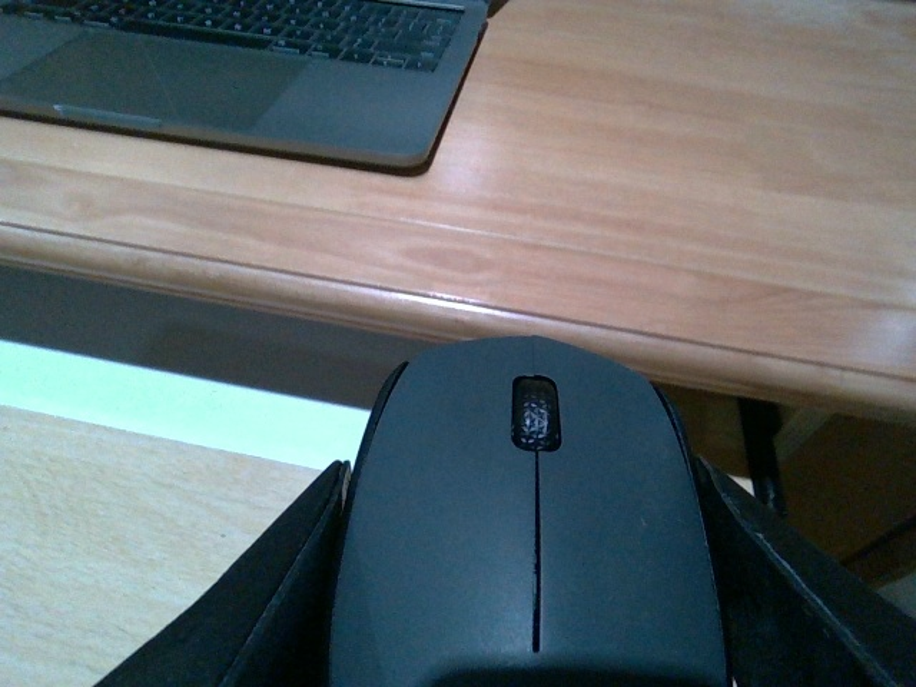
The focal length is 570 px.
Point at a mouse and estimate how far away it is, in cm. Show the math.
Pixel: (523, 543)
Edge pixels: (344, 511), (700, 511)
Apparent size = 700 - 344 = 356 px
Physical size ~ 5.3 cm
Depth = focal length * physical size / apparent size = 570 * 5.3 / 356 = 8.5 cm
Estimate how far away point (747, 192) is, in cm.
23.3
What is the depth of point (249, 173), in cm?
23.0
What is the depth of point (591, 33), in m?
0.338
